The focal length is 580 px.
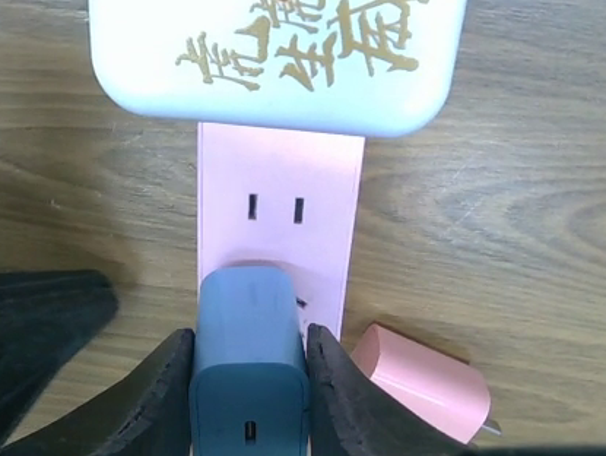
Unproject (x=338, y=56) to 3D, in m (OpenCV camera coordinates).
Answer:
(0.005, -0.025, 0.087)

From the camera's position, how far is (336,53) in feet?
0.286

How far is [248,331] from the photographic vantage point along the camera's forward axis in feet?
0.431

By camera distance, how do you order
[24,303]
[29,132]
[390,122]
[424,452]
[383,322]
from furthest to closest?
[383,322] → [29,132] → [24,303] → [390,122] → [424,452]

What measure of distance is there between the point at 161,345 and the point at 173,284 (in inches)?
2.99

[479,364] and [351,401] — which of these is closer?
[351,401]

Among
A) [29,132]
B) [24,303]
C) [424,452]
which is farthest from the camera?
[29,132]

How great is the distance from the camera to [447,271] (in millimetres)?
195

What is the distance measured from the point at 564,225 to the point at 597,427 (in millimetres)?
87

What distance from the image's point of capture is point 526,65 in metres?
0.169

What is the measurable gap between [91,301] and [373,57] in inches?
4.97

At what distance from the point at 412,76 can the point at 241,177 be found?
0.076 metres

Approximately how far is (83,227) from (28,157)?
0.029 metres

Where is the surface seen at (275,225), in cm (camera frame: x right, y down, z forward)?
(-0.8, 0.0, 16.2)

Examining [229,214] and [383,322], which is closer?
[229,214]

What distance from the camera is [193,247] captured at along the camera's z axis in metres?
0.195

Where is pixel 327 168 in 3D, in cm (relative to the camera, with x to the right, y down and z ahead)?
(0.6, -1.5, 15.5)

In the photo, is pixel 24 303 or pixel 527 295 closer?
pixel 24 303

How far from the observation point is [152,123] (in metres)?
0.179

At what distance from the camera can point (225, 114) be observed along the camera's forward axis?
0.092m

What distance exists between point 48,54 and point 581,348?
0.660 feet

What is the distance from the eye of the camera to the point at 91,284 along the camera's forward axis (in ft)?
0.598

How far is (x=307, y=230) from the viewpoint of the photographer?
162 millimetres
